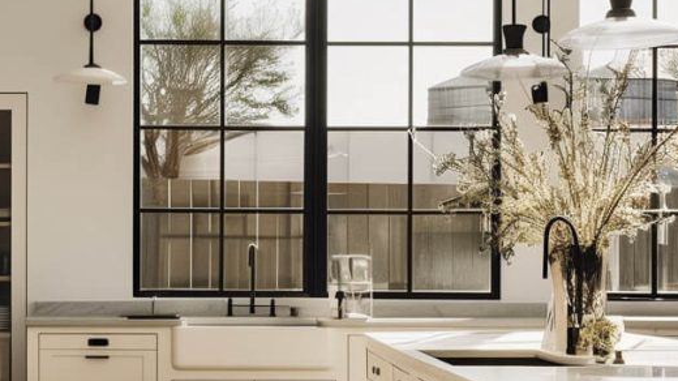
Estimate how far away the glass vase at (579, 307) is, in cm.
455.5
